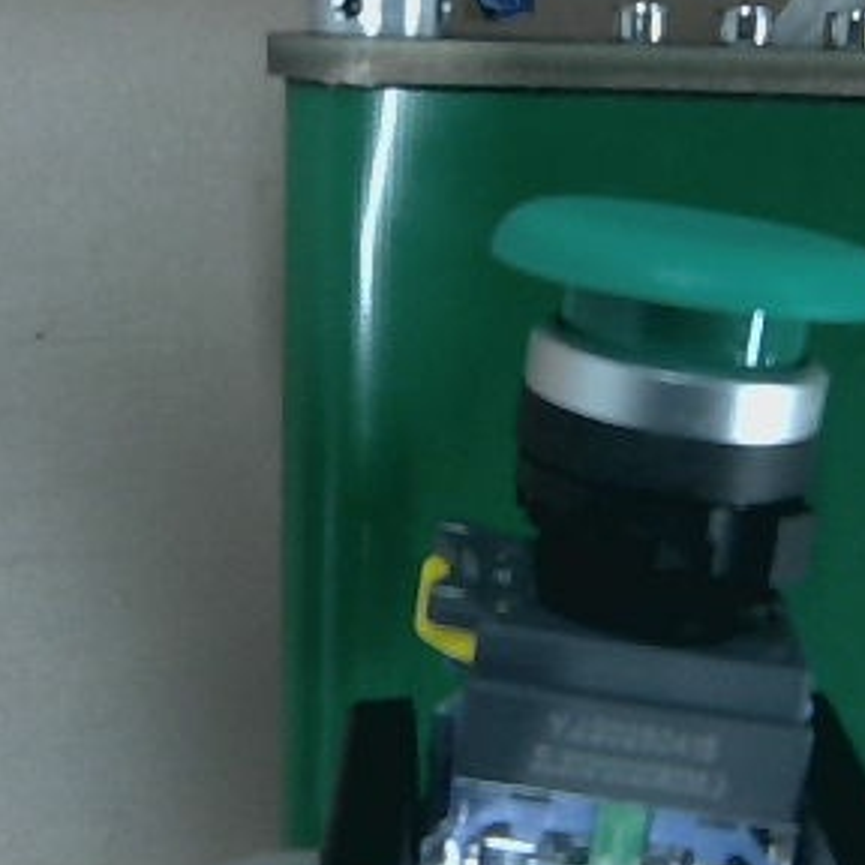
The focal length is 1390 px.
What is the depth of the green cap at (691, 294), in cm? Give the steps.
Physical span ~ 1.6 cm
Edge pixels: (682, 363), (704, 212)
Apparent span = sqrt((704 - 682)**2 + (363 - 212)**2) = 153 px
Distance = focal length * physical span / apparent span = 1390 * 1.6 / 153 = 14.5 cm
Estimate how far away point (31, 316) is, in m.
0.236
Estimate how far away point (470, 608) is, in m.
0.143
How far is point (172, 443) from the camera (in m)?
0.245
